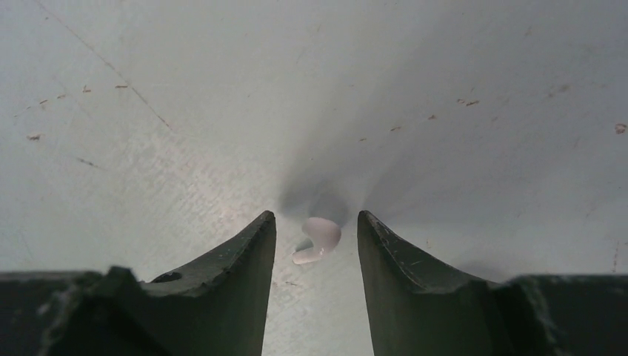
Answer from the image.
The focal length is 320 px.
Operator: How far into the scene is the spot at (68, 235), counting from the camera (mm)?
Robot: 184mm
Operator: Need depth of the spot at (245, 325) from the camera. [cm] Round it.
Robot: 9cm
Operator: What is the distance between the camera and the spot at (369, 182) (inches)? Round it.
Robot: 6in
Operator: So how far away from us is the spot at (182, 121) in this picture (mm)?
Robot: 150mm
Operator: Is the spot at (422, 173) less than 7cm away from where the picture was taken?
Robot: no
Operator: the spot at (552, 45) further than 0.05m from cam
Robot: yes
